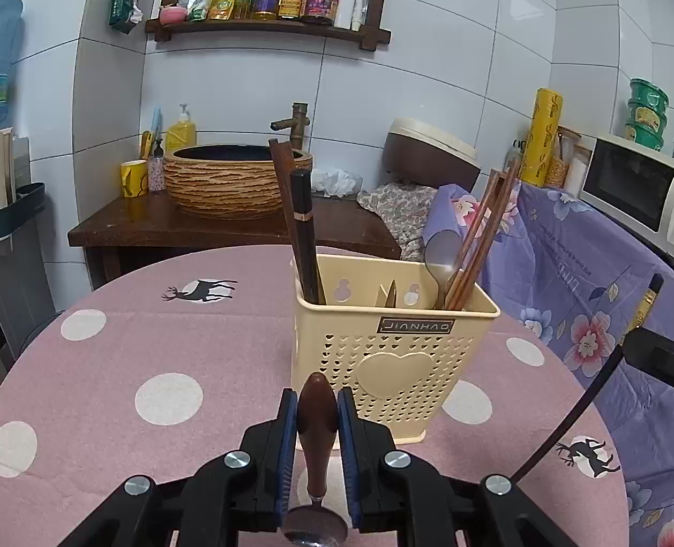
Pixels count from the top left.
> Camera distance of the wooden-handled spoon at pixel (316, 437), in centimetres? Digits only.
10.6
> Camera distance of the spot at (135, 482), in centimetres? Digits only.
5.5
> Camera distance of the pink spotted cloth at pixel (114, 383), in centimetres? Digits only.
27.0
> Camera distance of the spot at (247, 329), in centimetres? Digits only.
38.9
